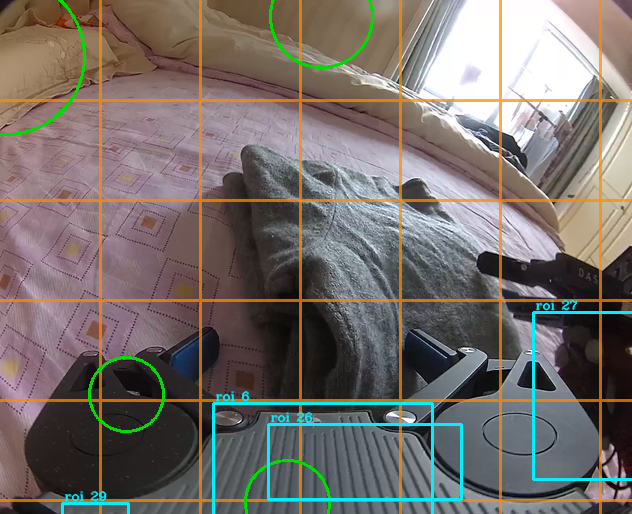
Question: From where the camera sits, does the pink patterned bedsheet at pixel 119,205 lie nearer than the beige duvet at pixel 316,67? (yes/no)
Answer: Yes.

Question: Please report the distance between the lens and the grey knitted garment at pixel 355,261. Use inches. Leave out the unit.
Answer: 6.0

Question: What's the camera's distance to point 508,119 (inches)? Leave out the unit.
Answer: 77.3

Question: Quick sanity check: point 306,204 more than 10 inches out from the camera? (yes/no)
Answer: No.

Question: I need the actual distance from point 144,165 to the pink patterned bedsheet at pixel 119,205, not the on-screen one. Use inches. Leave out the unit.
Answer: 2.4

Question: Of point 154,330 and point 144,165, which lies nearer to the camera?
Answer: point 154,330

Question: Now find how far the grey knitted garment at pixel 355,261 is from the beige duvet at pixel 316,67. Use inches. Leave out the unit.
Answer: 22.8

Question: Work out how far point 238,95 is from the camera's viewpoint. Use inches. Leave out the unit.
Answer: 17.8

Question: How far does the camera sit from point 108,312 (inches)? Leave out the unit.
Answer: 4.7

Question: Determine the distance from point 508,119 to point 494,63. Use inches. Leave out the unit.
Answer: 20.6

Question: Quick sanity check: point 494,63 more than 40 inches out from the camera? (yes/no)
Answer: Yes.

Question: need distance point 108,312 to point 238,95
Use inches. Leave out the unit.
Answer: 18.3

